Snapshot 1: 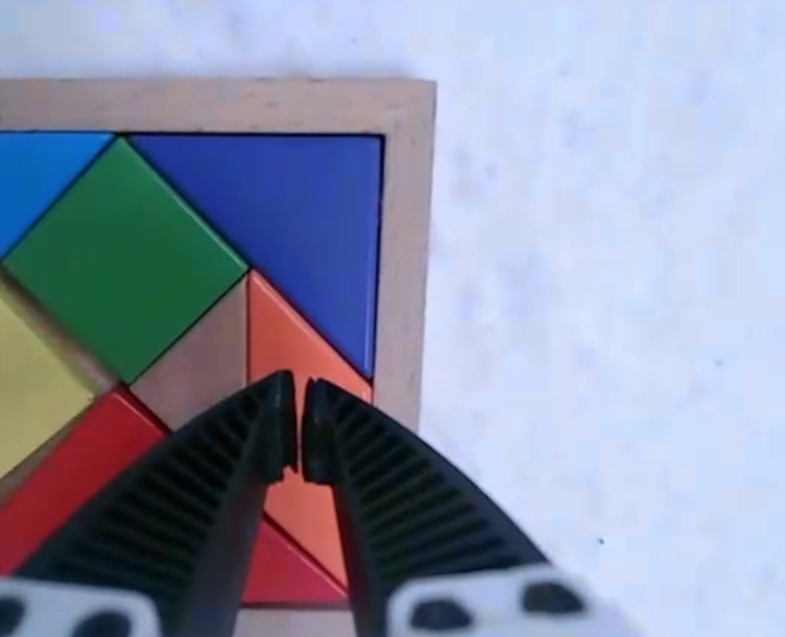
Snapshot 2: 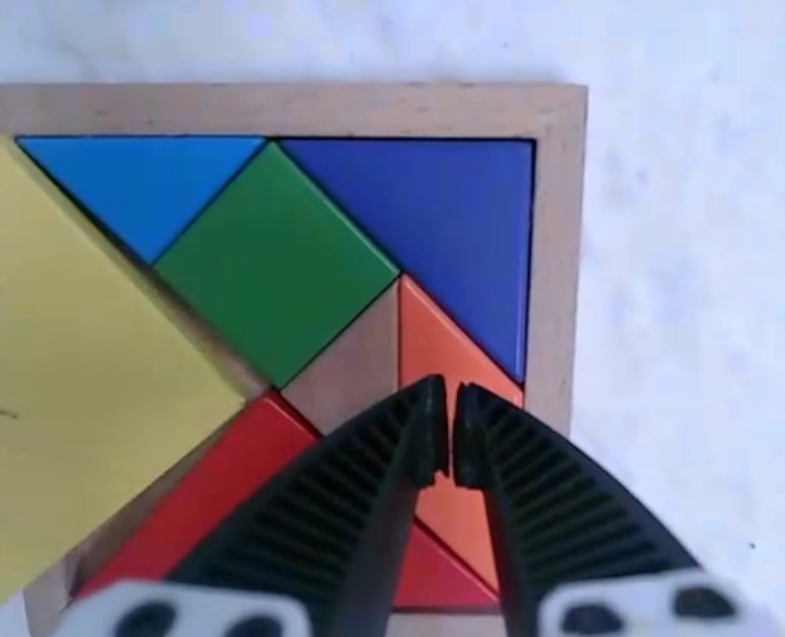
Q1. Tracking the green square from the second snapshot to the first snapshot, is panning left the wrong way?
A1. no

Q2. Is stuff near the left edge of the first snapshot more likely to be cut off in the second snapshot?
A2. no

